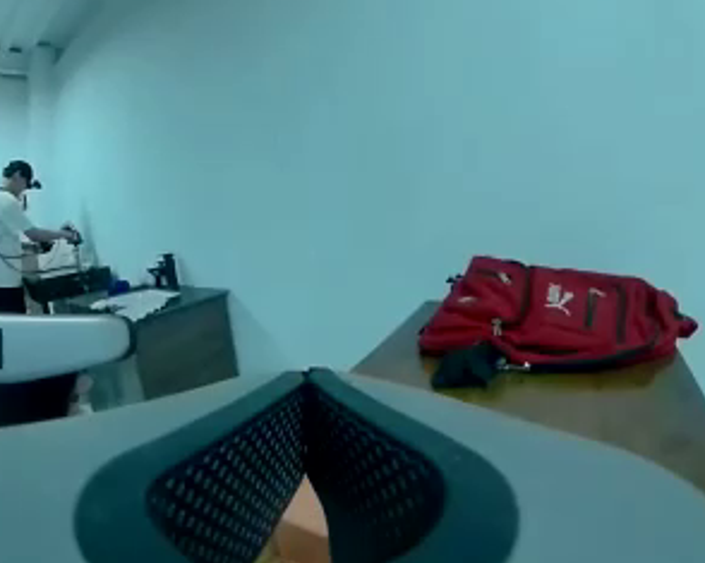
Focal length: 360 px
Query: The spot at (413, 161) vs the spot at (281, 101): is the first one farther from the camera? True or false?
Result: False.
Query: checking depth order, the spot at (193, 94) or the spot at (109, 22) nearer the camera?
Result: The spot at (193, 94).
Query: Of the spot at (240, 298) and the spot at (291, 535), which lies nearer to the camera?
Result: The spot at (291, 535).
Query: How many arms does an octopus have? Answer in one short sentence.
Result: An octopus has eight arms.
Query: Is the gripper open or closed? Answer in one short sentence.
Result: The gripper is closed, with its fingertips touching.
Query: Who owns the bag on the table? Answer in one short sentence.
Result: I can't tell from the photo who owns it.
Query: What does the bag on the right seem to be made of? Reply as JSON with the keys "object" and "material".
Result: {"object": "bag", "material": "fabric"}
Query: How far does the spot at (281, 101) sit from the spot at (193, 94)?
Result: 0.54 meters.
